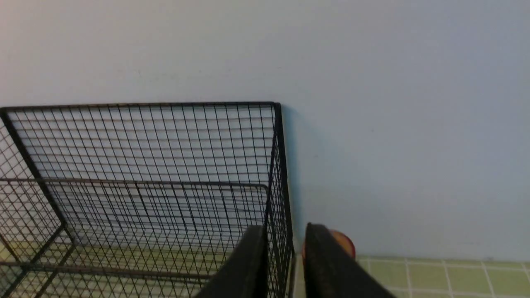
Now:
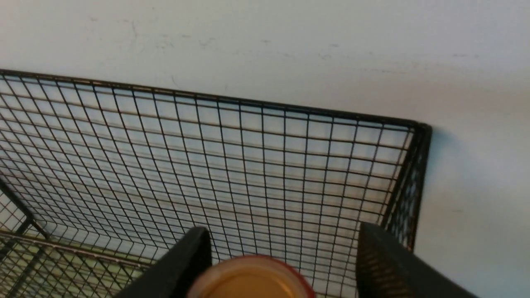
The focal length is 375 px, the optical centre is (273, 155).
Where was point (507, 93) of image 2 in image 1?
[298, 79]
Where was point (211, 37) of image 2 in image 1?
[171, 70]
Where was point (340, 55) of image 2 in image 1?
[228, 71]
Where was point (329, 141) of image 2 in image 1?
[237, 120]
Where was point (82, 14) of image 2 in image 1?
[111, 67]
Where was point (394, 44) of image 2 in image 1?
[247, 63]
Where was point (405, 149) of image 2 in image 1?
[273, 117]
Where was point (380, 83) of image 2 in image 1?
[248, 82]
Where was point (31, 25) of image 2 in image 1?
[83, 76]
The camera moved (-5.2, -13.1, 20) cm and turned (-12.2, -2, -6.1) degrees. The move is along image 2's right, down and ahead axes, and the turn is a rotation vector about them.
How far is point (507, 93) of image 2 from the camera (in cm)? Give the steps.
Match in image 1: (298, 79)
Lens distortion: small
Without the rotation = (298, 79) rotated by (12.2, 2, 6.1) degrees = (326, -5)
Disparity in x = 326 - 507 = -181 px
Pixels from centre = 326 - 273 = 53 px
Depth = (focal length · move right - pixels from centre · move ahead) / disparity = (375 · (-5.2) - 53 · 20) / (-181) = (-1950 - 1060) / (-181) = -3010 / (-181) = 16.6 cm
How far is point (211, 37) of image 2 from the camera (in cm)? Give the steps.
Match in image 1: (171, 70)
Lens distortion: small
Without the rotation = (171, 70) rotated by (12.2, 2, 6.1) degrees = (192, -29)
Disparity in y = -29 - 37 = -66 px
Pixels from centre = -29 - 155 = -184 px
Depth = (focal length · move down - pixels from centre · move ahead) / disparity = (375 · (-13.1) - (-184) · 20) / (-66) = (-4912.5 - (-3680)) / (-66) = -1232.5 / (-66) = 18.7 cm
